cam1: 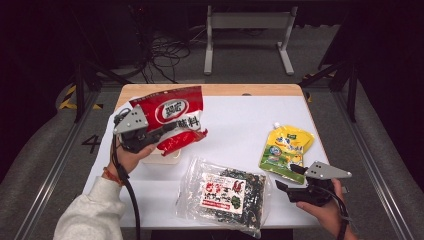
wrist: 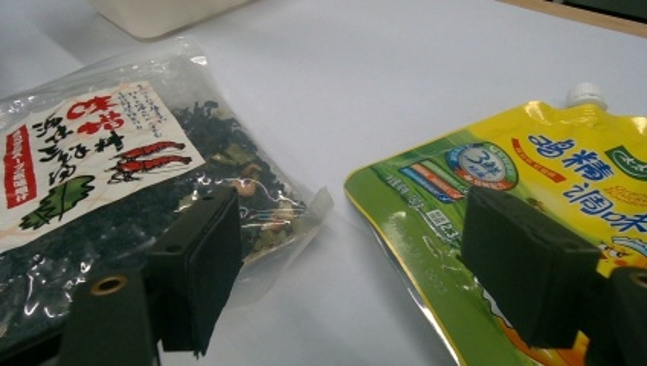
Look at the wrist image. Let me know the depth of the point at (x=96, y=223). 15.3 centimetres
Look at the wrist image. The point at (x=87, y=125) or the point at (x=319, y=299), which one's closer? the point at (x=319, y=299)
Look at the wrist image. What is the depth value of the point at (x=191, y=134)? 20.1 centimetres
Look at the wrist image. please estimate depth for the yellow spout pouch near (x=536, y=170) 19.3 centimetres
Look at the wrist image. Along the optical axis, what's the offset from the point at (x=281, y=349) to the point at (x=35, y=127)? 6.8 centimetres
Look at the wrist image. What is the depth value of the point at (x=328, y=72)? 28.9 centimetres
